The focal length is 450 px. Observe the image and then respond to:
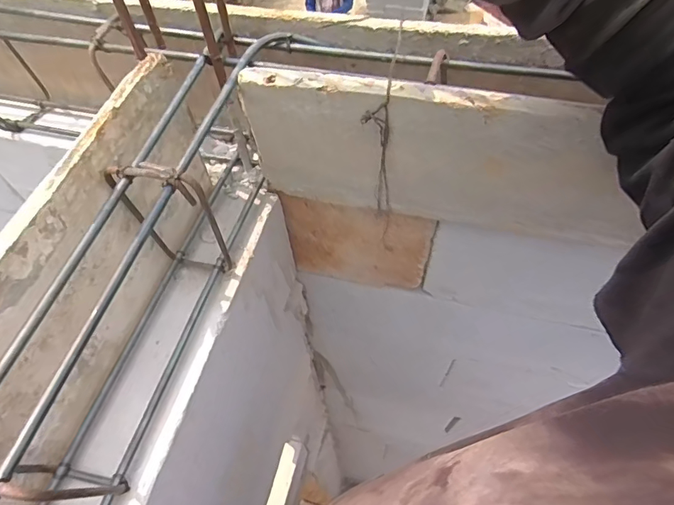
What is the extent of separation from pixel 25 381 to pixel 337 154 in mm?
310

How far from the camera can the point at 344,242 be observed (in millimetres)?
587

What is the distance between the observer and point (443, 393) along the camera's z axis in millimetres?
1024

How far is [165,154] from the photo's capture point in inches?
16.29

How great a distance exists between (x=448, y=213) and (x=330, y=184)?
129mm

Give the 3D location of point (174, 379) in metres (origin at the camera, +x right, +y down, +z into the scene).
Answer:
(-0.147, 0.115, 0.403)

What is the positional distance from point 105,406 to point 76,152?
0.708 feet

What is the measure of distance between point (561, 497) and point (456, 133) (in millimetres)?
265

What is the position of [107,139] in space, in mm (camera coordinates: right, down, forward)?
(-174, -86, 338)

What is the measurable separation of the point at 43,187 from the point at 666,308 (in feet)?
1.331

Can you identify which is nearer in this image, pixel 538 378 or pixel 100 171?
pixel 100 171

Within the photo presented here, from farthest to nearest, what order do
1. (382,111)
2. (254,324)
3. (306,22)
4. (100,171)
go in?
(254,324) → (306,22) → (382,111) → (100,171)

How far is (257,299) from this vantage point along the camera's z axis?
20.71 inches

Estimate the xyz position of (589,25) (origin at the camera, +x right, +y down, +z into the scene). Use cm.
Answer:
(13.9, -12.4, 24.4)

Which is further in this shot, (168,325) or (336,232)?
(336,232)

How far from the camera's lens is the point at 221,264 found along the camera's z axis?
44.8 cm

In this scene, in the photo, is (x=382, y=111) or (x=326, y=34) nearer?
(x=382, y=111)

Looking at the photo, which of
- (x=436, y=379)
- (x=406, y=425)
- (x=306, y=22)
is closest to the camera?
(x=306, y=22)

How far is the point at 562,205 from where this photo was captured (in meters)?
0.415

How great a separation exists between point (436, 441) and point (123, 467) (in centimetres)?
118.0

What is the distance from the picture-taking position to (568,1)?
228 mm

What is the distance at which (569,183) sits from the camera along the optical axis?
390 millimetres

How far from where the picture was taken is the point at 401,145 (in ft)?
1.303
